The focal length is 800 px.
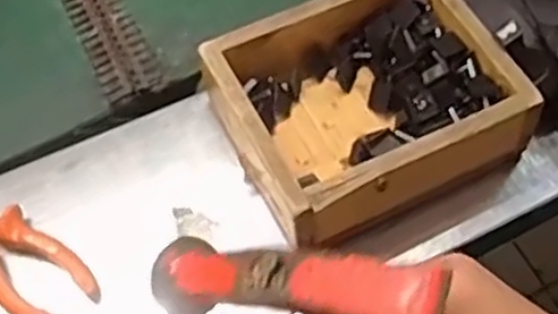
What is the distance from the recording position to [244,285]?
0.313 metres

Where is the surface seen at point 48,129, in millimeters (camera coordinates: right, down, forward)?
(-171, -20, 614)

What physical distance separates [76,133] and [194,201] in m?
0.125

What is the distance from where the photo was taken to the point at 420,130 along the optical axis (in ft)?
1.743

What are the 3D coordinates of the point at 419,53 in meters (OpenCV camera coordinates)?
(0.097, -0.071, 0.547)

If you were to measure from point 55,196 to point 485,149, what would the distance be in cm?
29.3

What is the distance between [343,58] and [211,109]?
0.103 metres

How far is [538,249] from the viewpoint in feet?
4.504

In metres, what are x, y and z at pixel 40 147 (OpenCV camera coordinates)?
(-0.174, -0.006, 0.604)

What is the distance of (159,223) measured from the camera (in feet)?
1.757

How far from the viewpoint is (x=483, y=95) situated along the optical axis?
0.523 meters

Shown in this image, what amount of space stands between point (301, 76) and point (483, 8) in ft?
0.478

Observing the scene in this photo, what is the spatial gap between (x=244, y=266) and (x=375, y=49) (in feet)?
0.958

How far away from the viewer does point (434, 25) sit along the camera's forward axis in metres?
0.558

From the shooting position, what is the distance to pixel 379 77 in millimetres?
561

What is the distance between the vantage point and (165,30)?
0.646 metres

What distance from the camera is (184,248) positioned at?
0.361m
